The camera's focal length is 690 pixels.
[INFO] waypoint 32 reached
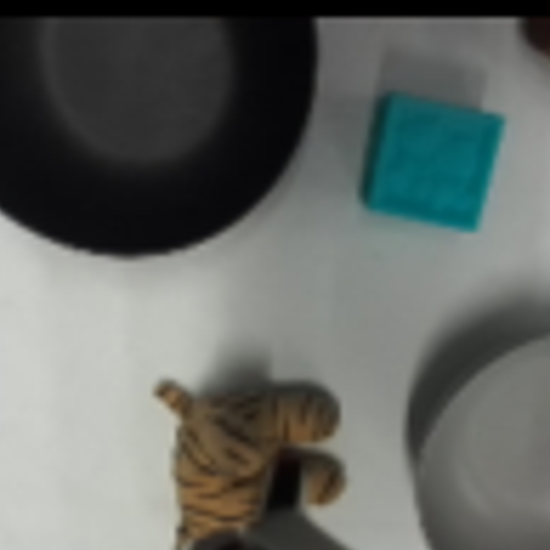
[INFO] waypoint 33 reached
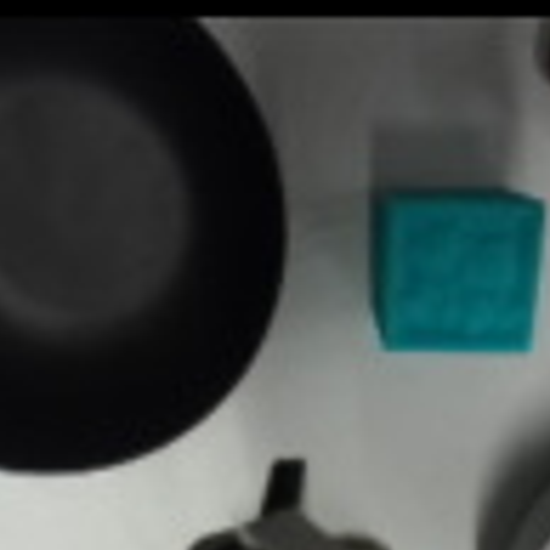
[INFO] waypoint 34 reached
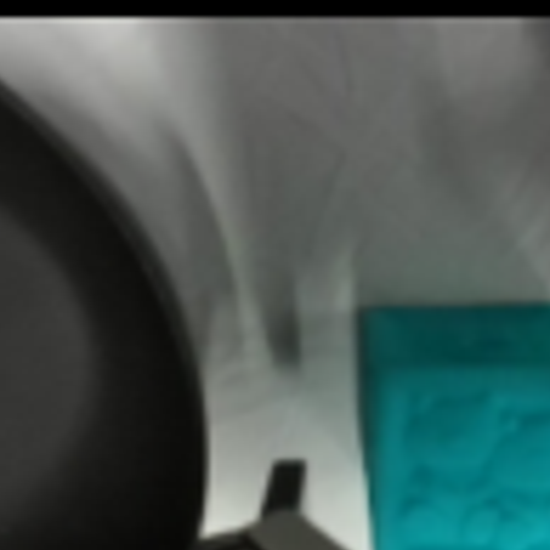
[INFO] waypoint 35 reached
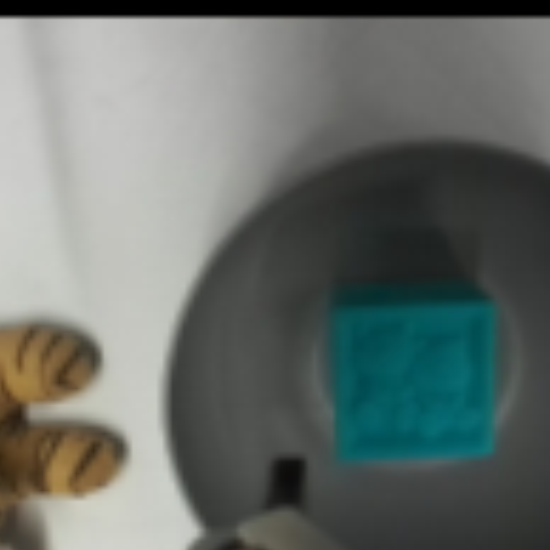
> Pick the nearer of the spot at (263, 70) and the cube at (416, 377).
The cube at (416, 377).
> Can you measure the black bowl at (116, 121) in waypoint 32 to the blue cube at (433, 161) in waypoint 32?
Around 16.6 cm.
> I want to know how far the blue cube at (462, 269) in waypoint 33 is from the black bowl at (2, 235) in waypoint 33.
Around 18.6 cm.
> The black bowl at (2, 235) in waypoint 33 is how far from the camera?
Around 30.1 cm.
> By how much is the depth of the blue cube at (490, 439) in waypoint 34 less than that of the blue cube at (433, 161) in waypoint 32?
19.4 cm.
